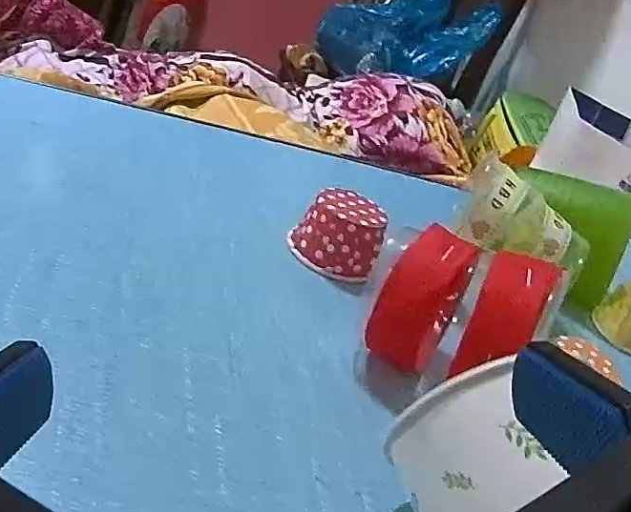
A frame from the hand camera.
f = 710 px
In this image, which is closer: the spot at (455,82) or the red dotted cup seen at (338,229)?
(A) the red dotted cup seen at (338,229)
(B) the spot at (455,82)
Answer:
(A) the red dotted cup seen at (338,229)
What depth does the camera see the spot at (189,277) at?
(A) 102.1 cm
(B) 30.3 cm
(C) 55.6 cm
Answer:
(B) 30.3 cm
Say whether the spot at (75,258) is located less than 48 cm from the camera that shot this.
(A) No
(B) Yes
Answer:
(B) Yes
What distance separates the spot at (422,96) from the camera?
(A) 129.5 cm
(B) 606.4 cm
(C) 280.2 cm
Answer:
(A) 129.5 cm
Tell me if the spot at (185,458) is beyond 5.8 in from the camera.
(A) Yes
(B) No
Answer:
(A) Yes
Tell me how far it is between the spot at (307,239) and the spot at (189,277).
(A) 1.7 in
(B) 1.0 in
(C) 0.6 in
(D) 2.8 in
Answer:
(D) 2.8 in
